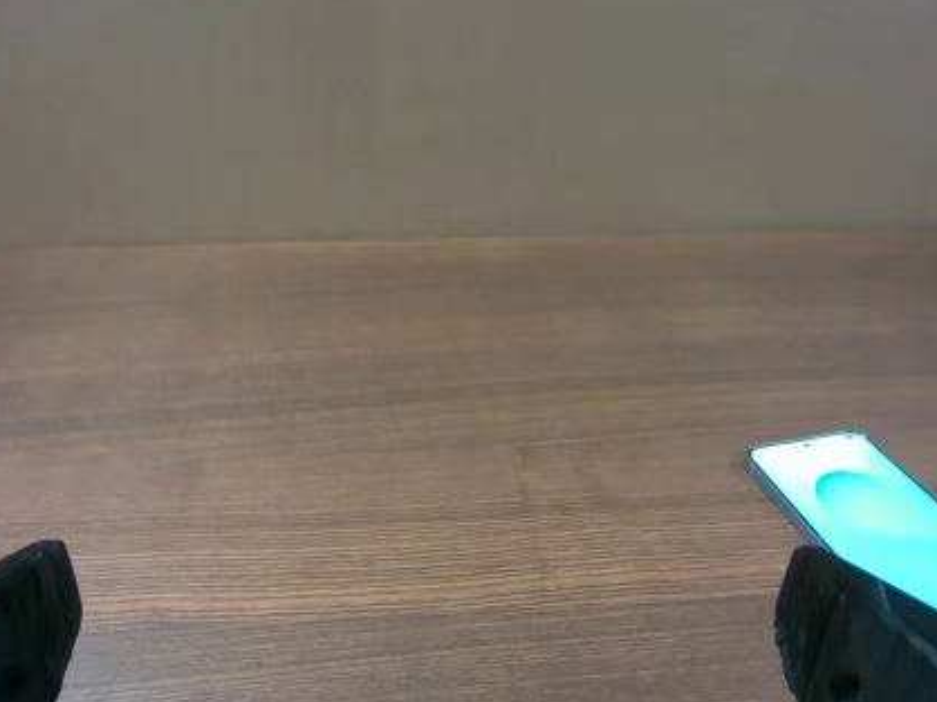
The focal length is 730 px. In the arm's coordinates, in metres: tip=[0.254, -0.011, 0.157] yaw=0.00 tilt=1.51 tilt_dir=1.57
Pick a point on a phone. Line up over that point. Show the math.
Phone: pixel (846, 492)
Going straight down, the gripper lands: below the image
Offset right in the image ≈ 0.195 m
Offset up in the image ≈ 0.193 m
Image right, in the arm's axes = (cos(yaw), sin(yaw)) = (cos(0.00), sin(0.00)) = (1.000, 0.000)
Image up, in the arm's axes = (-sin(yaw), cos(yaw)) = (0.000, 1.000)
Move = offset right × image right + offset up × image up = 0.195 × (1.000, 0.000) + 0.193 × (0.000, 1.000) = (0.195, 0.193) m
Goal = tip + move = (0.254, -0.011) + (0.195, 0.193) = (0.449, 0.182) m
Distance to move = √(0.195² + 0.193²) = 0.274 m
Lined up before the move (within 0.02 m)? 0.274 ≥ 0.02, so no
